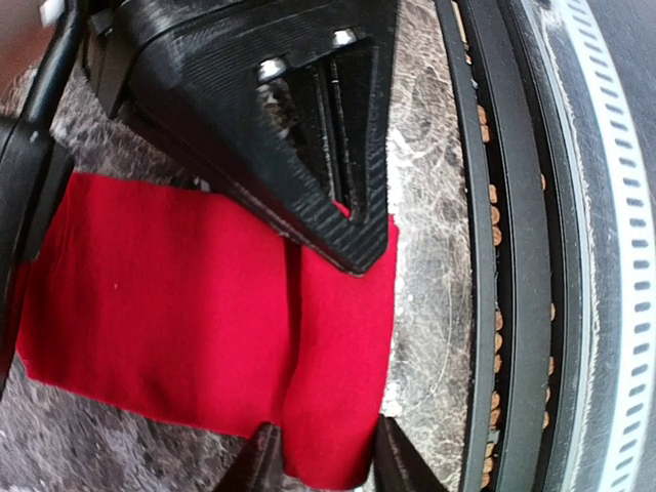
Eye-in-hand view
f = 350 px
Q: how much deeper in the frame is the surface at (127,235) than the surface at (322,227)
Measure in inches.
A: About 0.9 inches
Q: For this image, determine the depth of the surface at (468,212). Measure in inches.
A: About 4.9 inches
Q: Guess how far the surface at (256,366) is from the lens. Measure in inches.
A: About 4.2 inches
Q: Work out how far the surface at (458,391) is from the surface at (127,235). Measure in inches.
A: About 5.2 inches
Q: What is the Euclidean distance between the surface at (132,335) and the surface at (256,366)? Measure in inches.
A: About 1.7 inches
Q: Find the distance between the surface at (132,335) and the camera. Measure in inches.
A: About 4.1 inches
